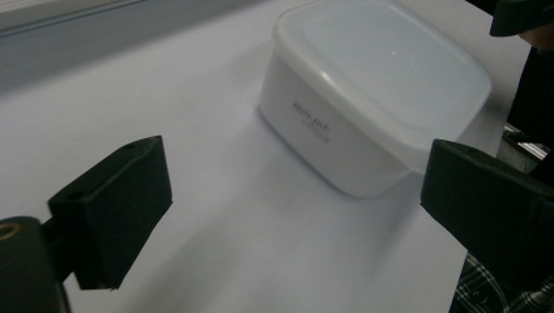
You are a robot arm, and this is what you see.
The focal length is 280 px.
distance camera the white lidded container located at x=365, y=98
(Unit: centimeters) Round it.
About 13cm.
